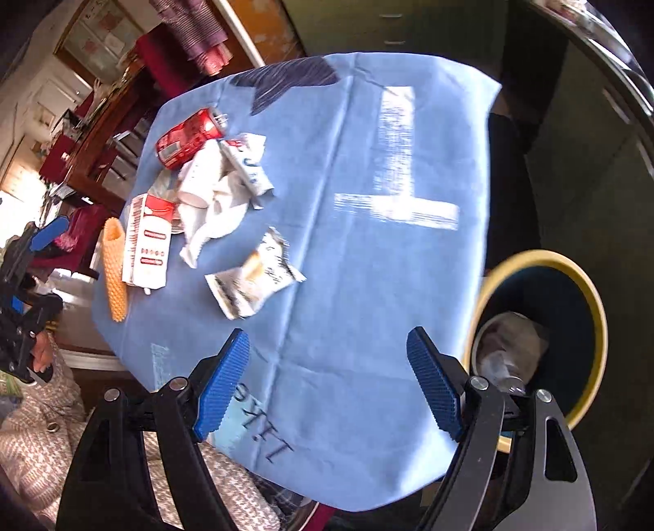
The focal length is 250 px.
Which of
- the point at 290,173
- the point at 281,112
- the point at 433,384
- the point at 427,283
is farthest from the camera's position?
the point at 281,112

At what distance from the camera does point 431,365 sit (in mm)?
85

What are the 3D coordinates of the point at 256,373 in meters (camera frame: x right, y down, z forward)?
(-0.066, 0.098, 0.219)

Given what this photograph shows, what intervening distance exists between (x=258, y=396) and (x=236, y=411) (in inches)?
1.31

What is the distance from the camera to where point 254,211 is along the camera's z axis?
0.884 ft

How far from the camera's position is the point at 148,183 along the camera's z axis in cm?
37.5

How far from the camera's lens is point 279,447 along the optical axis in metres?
0.19

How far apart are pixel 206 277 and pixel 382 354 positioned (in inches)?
6.93

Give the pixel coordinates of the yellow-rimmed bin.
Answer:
[589, 294]

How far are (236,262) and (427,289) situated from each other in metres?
0.19

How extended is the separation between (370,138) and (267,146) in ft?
0.44

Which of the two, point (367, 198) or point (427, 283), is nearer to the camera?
point (427, 283)

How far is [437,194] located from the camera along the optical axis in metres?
0.22

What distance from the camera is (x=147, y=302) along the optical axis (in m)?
0.29

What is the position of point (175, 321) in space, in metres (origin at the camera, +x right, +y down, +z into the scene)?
(-0.181, 0.062, 0.263)

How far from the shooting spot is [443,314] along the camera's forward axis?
0.19 m

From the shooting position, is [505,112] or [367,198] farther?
[505,112]

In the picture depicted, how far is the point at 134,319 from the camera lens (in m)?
0.29

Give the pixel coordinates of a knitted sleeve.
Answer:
(37, 429)
